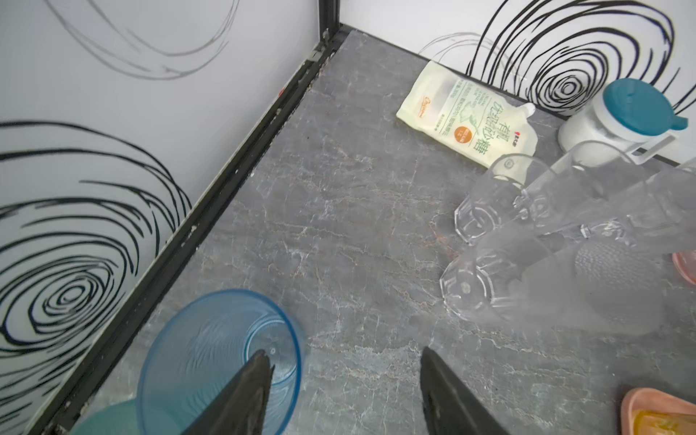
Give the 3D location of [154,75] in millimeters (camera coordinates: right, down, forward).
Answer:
(-188, -133, 238)

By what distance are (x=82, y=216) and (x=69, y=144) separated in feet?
0.216

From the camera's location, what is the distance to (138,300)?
308 mm

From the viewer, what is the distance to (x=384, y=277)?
0.965 ft

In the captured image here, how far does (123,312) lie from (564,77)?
72.8 centimetres

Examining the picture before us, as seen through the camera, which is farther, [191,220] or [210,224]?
[191,220]

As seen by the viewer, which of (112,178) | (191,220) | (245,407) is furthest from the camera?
(191,220)

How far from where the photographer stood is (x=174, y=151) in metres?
0.291

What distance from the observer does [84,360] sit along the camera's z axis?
283 millimetres

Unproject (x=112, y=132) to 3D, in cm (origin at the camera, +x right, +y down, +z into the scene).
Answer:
(-21.6, -7.8, 22.5)

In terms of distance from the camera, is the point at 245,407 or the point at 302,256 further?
the point at 302,256

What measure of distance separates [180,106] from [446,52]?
442 millimetres

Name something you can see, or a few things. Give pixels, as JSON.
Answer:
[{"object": "blue glass", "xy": [210, 339]}]

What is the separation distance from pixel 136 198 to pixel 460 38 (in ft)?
1.754

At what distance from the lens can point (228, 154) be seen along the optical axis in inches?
14.85

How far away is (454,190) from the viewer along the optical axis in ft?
1.126

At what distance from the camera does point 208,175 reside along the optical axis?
0.356 m

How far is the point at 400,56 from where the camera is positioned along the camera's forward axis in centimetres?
42.9
